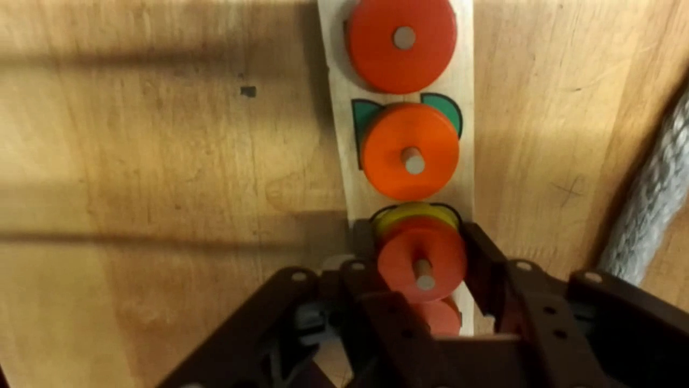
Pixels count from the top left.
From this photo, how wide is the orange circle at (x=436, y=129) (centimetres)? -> 4cm, roughly.
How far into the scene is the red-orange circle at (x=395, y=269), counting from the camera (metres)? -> 0.15m or so.
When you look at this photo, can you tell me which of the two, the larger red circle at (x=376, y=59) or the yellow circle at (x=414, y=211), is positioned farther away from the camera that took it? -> The yellow circle lies farther out.
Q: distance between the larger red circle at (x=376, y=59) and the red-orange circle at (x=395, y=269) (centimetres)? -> Straight line: 8cm.
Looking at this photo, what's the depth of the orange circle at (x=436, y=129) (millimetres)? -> 135mm or so.
